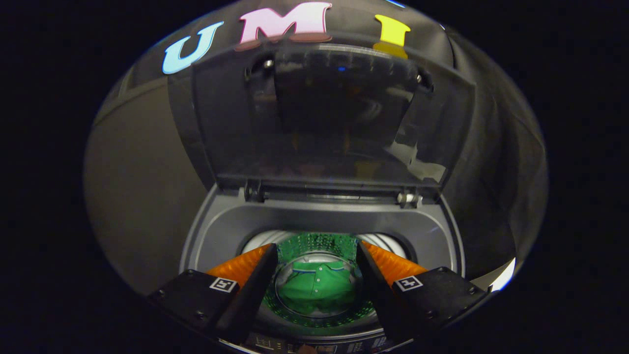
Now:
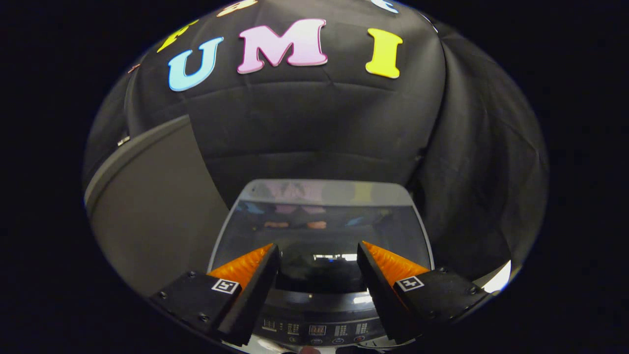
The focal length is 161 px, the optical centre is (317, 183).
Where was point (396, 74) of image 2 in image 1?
[404, 57]
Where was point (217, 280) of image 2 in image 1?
on the gripper
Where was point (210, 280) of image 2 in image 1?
on the gripper
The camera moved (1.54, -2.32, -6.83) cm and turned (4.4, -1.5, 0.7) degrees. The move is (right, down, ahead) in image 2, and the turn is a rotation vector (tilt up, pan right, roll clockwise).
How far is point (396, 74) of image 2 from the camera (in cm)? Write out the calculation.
In image 1: (404, 57)
Lens distortion: too large to triangulate
Depth by eye: about 43.5 cm
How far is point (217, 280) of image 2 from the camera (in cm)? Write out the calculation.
In image 1: it moves with the camera, so can't triangulate
Depth by eye: about 6.7 cm
